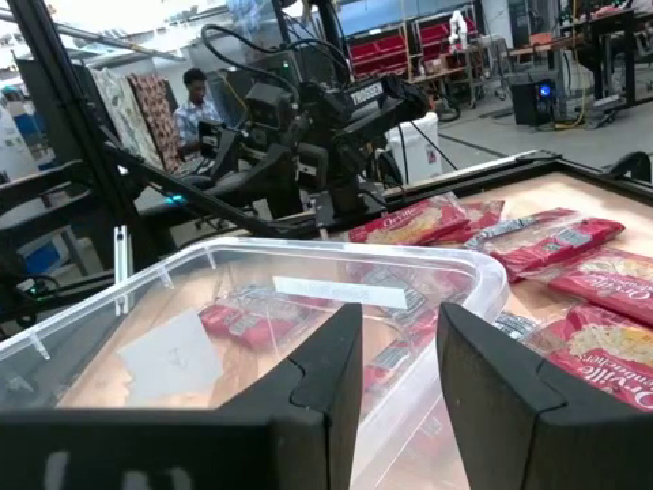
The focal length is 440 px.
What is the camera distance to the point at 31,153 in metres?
4.372

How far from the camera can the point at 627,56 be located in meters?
4.348

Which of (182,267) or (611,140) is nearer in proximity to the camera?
(182,267)

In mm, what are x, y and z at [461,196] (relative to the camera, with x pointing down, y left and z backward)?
(-87, -245, -787)

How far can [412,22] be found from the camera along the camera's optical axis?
17.268ft

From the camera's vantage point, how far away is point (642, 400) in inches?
10.13

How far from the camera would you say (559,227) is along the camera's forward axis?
1.703 feet

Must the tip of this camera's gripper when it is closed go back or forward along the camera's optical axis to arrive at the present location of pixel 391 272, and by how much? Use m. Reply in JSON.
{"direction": "forward", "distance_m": 0.132}

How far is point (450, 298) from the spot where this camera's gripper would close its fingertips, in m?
0.114

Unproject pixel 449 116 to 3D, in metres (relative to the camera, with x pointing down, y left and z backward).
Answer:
(-1.784, -1.719, -6.087)

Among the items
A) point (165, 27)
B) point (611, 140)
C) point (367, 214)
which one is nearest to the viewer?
point (367, 214)

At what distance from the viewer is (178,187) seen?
764mm

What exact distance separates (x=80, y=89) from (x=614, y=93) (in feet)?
18.114

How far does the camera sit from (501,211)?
644mm

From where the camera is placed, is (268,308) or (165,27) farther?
(165,27)

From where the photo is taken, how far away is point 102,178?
75.4cm

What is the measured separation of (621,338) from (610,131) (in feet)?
14.852

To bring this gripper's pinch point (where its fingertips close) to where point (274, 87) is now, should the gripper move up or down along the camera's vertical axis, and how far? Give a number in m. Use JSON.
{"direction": "up", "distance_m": 0.224}

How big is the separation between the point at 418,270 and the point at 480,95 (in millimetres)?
6530

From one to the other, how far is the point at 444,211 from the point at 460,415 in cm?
58.6

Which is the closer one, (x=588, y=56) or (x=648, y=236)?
(x=648, y=236)

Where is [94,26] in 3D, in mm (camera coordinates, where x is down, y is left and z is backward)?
(-1906, 2016, -4039)

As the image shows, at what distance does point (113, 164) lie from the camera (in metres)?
0.755

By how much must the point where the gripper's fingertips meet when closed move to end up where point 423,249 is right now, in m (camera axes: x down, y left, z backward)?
(-0.017, -0.033, -0.124)

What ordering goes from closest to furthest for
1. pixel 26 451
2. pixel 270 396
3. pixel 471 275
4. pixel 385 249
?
pixel 26 451 → pixel 270 396 → pixel 471 275 → pixel 385 249

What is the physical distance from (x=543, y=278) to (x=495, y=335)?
394 mm

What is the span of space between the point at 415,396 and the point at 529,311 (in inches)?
11.80
